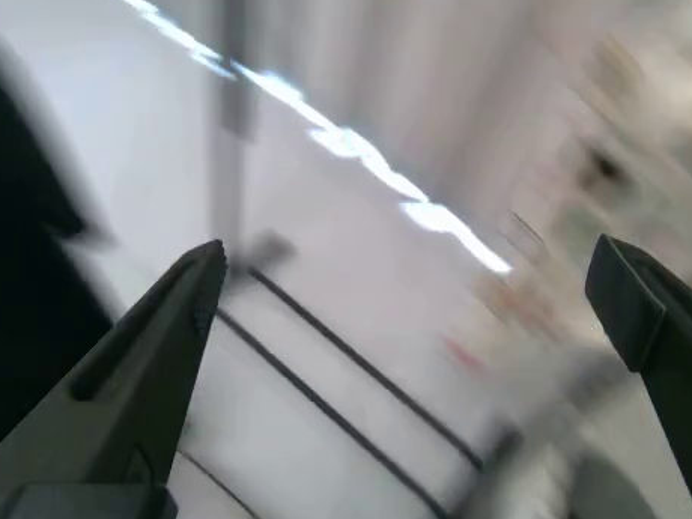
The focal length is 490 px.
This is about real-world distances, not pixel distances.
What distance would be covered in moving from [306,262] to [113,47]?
106.3 centimetres

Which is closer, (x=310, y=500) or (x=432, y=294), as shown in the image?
(x=310, y=500)

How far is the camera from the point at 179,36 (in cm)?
177.0

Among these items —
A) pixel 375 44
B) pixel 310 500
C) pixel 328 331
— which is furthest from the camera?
pixel 375 44

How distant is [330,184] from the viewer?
4.827 feet

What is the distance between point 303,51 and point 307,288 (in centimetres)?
92.0

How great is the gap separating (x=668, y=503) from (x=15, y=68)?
1.93 metres

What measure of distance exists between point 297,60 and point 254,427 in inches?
50.45

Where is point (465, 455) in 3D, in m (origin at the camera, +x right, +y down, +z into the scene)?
(0.257, 0.422, 1.034)

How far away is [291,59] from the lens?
5.709 ft

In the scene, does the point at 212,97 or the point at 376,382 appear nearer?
the point at 376,382

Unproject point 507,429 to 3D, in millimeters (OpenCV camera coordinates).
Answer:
(368, 387, 1089)

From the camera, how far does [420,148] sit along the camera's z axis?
161.0 centimetres

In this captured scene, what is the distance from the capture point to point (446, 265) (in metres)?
1.36

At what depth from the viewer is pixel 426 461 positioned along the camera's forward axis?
3.320 feet

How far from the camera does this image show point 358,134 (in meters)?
1.64

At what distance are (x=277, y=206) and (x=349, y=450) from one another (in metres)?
0.69

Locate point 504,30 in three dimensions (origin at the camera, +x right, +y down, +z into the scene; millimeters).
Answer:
(411, -595, 1240)

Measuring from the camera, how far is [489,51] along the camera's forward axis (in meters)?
1.29

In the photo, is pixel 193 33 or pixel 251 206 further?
pixel 193 33

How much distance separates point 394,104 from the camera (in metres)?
1.58

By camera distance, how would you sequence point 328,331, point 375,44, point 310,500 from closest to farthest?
1. point 310,500
2. point 328,331
3. point 375,44

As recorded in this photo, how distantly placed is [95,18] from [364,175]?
1118 mm
